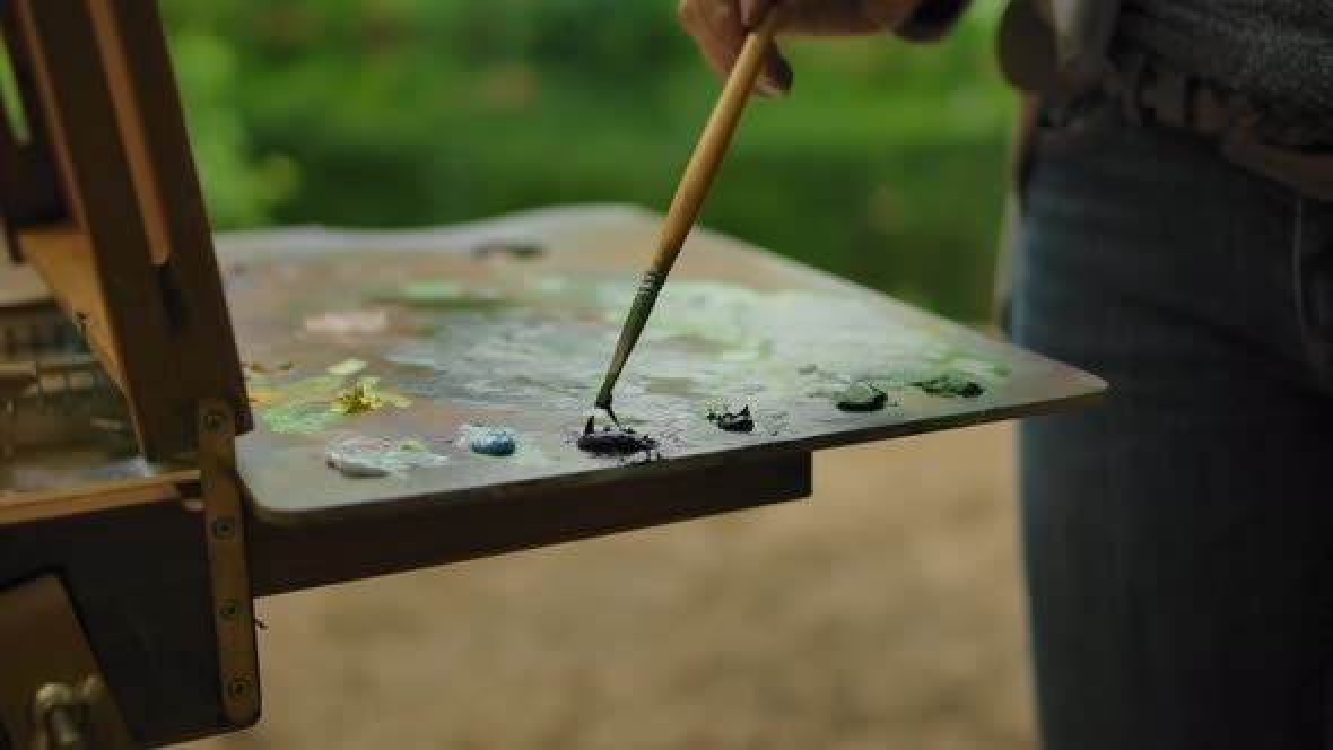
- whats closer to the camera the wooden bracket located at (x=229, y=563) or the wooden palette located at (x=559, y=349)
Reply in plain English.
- When the wooden bracket located at (x=229, y=563) and the wooden palette located at (x=559, y=349) are compared by distance to the camera, the closer is the wooden bracket.
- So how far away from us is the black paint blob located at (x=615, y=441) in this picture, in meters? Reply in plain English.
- Seen from the camera, the black paint blob located at (x=615, y=441) lies at a depth of 0.840 meters.
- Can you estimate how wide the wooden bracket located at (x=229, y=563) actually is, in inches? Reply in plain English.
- The width of the wooden bracket located at (x=229, y=563) is 0.6 inches.
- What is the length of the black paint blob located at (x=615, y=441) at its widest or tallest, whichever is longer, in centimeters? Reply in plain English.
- The physical length of the black paint blob located at (x=615, y=441) comes to roughly 2.9 centimeters.
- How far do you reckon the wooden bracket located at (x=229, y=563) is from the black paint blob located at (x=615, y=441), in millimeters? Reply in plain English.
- The real-world distance between the wooden bracket located at (x=229, y=563) and the black paint blob located at (x=615, y=441) is approximately 150 millimeters.
